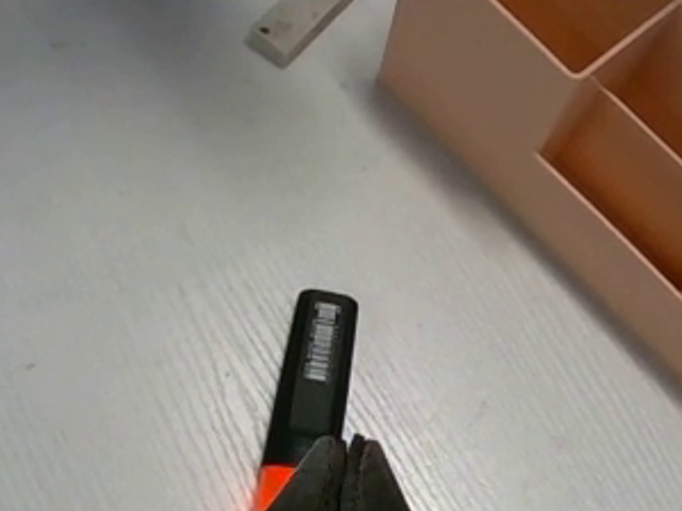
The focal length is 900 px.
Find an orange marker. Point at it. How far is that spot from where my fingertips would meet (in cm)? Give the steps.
Where the fingertips would meet: pixel (348, 462), depth ≈ 14.9 cm
Orange marker: pixel (311, 393), depth ≈ 33.0 cm
Ahead = object depth − fingertip depth = 33.0 − 14.9 = 18.1 cm
Right of the fingertips ≈ -2.1 cm
Down from the fingertips ≈ -0.5 cm
Total distance = √(ahead² + right² + down²) = √(18.1² + (-2.1)² + (-0.5)²) = 18.2 cm
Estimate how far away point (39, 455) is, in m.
0.319
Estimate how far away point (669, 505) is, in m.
0.355
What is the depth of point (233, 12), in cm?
40.0
